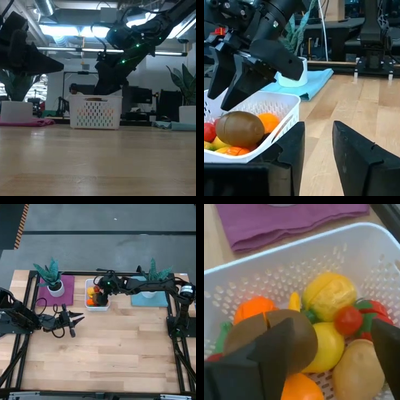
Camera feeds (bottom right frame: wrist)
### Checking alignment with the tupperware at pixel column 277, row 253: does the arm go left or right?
Left.

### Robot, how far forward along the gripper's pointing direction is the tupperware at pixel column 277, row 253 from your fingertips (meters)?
0.053 m.

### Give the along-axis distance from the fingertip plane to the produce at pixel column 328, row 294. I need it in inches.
2.7 in.

